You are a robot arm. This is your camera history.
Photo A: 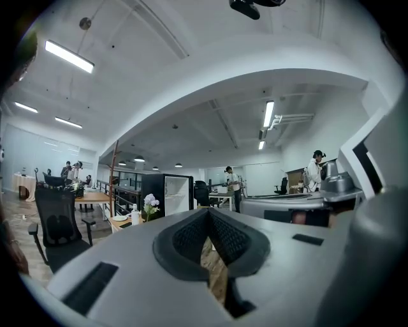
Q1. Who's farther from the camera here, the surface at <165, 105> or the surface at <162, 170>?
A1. surface at <162, 170>

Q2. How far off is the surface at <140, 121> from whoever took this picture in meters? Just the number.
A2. 1.38

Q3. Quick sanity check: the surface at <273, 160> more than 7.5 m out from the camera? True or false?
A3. false

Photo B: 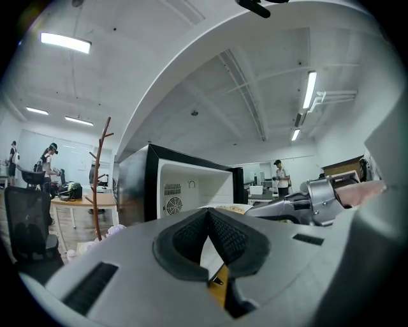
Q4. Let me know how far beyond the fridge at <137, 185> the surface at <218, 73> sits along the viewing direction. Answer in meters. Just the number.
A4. 1.49

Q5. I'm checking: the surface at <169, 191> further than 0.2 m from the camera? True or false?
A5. true

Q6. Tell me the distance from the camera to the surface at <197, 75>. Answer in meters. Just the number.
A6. 1.71

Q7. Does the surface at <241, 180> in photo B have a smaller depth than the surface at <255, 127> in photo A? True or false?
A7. true

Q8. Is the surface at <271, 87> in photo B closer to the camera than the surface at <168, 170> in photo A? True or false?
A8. true

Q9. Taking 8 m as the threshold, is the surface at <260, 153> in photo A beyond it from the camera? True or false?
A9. false

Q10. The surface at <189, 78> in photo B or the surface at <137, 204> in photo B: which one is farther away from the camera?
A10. surface at <189, 78> in photo B

